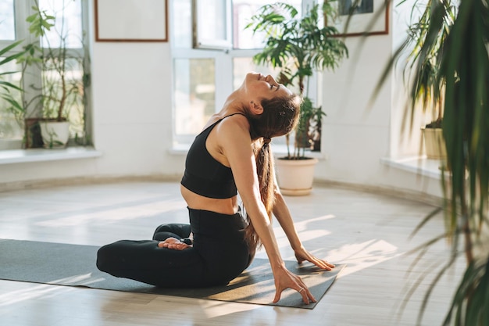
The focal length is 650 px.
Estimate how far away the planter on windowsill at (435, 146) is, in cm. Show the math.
Endpoints: (432, 128), (437, 160)
Real size ≈ 24.1 cm
Size in the image = sqrt((437 - 432)^2 + (160 - 128)^2) = 32 px
Distance from the camera = focal length * real size / size in the image = 650 * 24.1 / 32 = 489.5 cm
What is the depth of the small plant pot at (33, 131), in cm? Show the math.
Endpoints: (30, 117), (34, 148)
Real size ≈ 27.4 cm
Size in the image = sqrt((34 - 30)^2 + (148 - 117)^2) = 31 px
Distance from the camera = focal length * real size / size in the image = 650 * 27.4 / 31 = 574.5 cm
